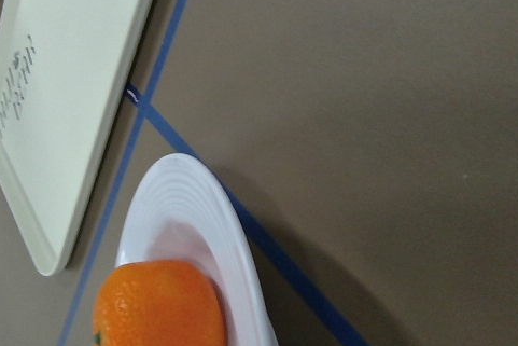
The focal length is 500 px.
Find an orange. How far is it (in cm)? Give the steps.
Position in the image: (158, 320)
Opposite edges: (94, 340), (224, 329)
Apparent size = √((224 - 94)² + (340 - 329)²) = 130 px
True size ≈ 5.3 cm
Depth = focal length · true size / apparent size = 500 · 5.3 / 130 = 20.4 cm
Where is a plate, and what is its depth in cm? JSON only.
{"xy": [182, 217], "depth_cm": 22.8}
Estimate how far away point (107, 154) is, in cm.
36.5
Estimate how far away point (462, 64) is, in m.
0.173
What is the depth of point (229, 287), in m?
0.177
